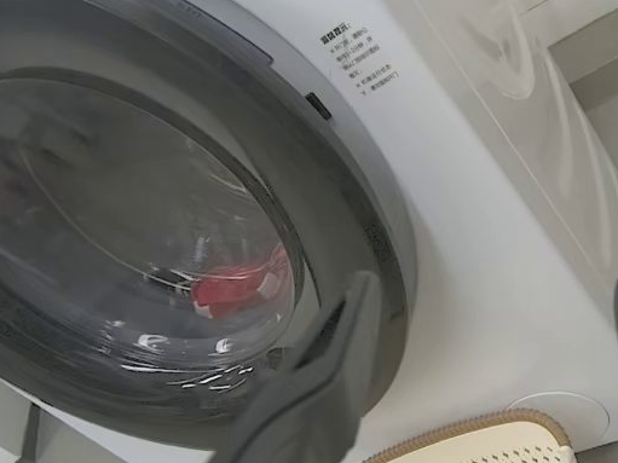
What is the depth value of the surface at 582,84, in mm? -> 995 millimeters.
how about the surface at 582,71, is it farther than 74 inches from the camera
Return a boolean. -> False
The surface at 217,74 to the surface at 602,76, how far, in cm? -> Best guess: 87.7 centimeters.
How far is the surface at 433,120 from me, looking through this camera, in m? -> Estimated at 0.386 meters.
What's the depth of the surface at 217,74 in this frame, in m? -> Depth: 0.354 meters.
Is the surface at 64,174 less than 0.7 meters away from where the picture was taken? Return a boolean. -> True
